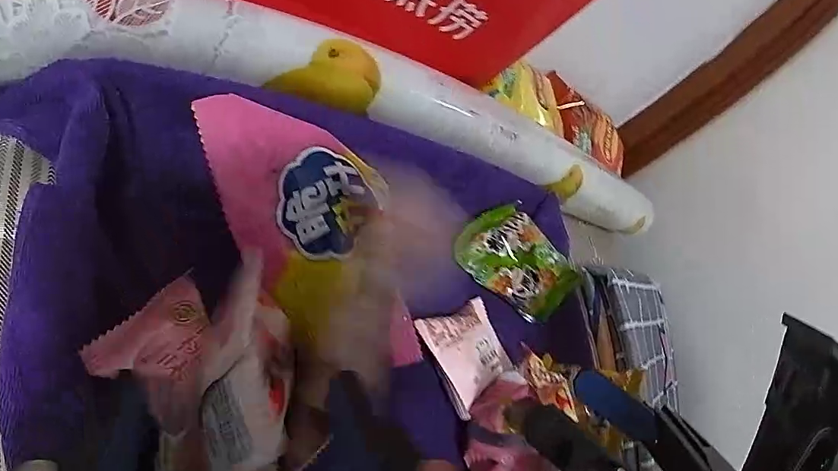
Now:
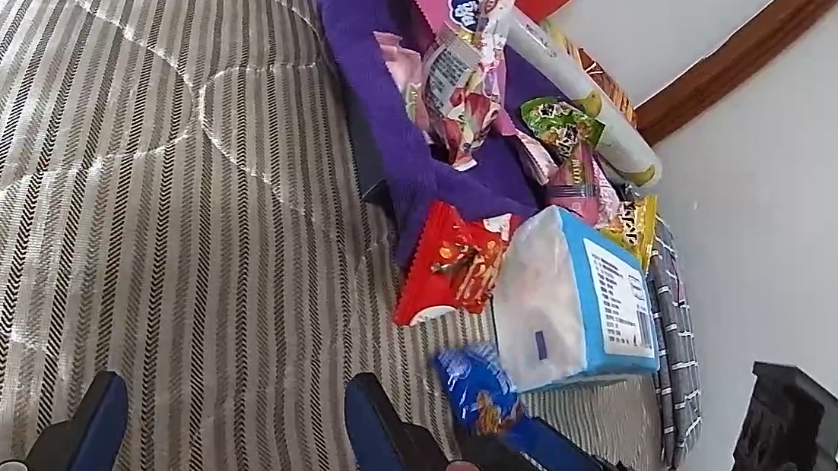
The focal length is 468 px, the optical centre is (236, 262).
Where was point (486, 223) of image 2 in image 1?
out of view
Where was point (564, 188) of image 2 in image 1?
[491, 435]
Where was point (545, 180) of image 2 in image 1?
[466, 412]
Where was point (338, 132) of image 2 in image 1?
out of view
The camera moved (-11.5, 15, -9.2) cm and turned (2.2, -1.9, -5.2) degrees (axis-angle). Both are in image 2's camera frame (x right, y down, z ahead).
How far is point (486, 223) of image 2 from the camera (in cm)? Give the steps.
Same point in image 1: out of view, so can't triangulate
Estimated depth ≈ 20.3 cm
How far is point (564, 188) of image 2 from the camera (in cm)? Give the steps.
Same point in image 1: (491, 435)
Lens distortion: too large to triangulate
Estimated depth ≈ 26.8 cm
